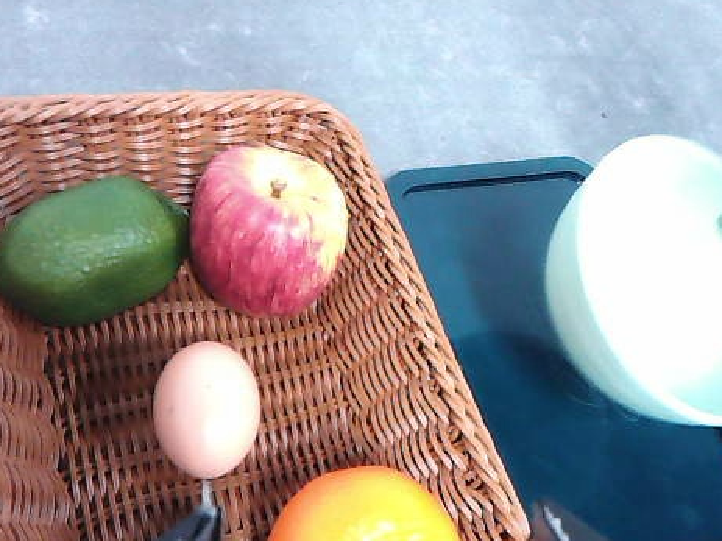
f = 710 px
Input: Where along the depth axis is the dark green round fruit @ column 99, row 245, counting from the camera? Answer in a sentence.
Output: From the viewpoint of this photo, the dark green round fruit @ column 99, row 245 is 11.3 inches away.
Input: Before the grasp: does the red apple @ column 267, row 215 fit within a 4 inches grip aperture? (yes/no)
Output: yes
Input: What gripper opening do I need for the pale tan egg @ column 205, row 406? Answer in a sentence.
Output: The estimated width of the pale tan egg @ column 205, row 406 is 1.7 inches.
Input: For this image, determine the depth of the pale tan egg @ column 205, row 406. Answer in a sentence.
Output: From the lens, the pale tan egg @ column 205, row 406 is about 11.1 inches away.
